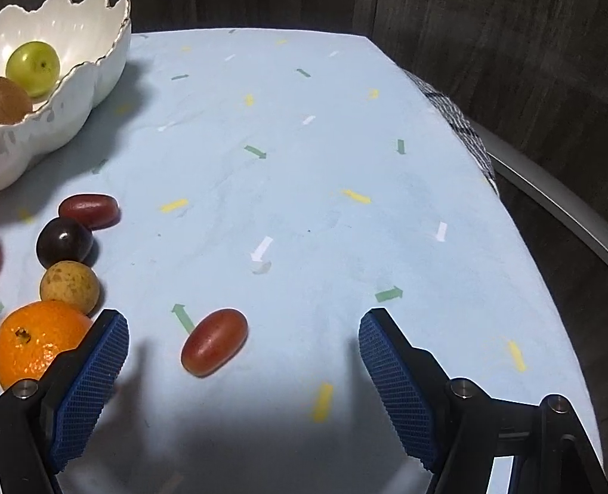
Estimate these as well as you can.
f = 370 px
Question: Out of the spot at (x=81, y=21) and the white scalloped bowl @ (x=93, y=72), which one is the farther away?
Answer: The spot at (x=81, y=21).

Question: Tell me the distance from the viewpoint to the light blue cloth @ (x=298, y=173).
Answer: Around 20.5 centimeters.

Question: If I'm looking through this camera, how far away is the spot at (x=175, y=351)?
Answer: Around 13.7 centimeters.

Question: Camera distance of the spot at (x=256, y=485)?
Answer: Around 11.0 centimeters.

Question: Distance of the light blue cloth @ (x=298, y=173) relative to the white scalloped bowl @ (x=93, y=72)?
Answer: Around 12.9 centimeters.

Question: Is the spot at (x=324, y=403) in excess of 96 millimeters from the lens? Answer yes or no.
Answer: Yes.

